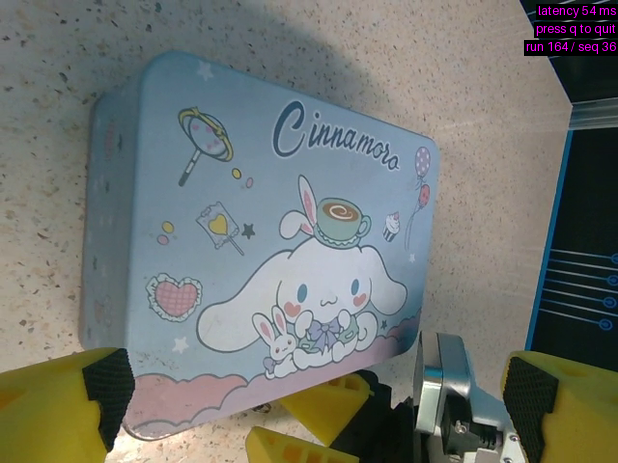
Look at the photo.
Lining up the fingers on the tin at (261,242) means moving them 2.1 centimeters left and 0.3 centimeters up.
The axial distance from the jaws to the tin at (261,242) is 6.0 centimeters.
